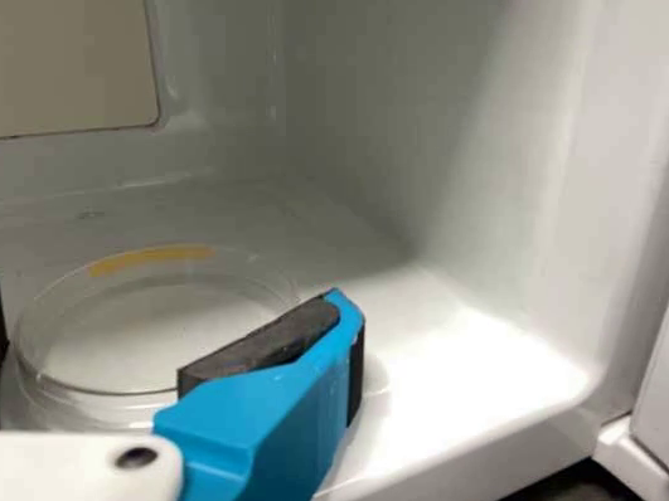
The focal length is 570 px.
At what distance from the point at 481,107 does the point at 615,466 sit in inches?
6.01

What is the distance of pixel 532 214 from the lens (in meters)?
0.223

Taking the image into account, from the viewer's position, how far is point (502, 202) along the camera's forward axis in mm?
237

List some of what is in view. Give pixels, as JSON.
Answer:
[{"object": "clear petri dish", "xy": [125, 331]}, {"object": "incubator", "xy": [466, 370]}]

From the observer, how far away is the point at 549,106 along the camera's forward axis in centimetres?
20.3

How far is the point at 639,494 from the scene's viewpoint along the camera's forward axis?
22.0 centimetres

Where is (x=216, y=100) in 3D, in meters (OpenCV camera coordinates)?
(-0.078, -0.099, 0.371)

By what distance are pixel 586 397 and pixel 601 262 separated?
54 millimetres

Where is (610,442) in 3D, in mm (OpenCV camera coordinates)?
(109, 76, 228)

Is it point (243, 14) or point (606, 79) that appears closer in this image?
point (606, 79)

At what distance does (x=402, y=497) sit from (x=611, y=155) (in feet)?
0.421

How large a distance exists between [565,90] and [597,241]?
0.053 metres

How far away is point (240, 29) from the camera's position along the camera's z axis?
0.360 metres

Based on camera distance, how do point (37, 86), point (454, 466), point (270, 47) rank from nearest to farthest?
point (454, 466), point (37, 86), point (270, 47)

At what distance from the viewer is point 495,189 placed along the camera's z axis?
0.782ft

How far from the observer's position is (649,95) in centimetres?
16.9

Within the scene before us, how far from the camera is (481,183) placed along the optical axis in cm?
24.5

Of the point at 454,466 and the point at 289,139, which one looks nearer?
the point at 454,466
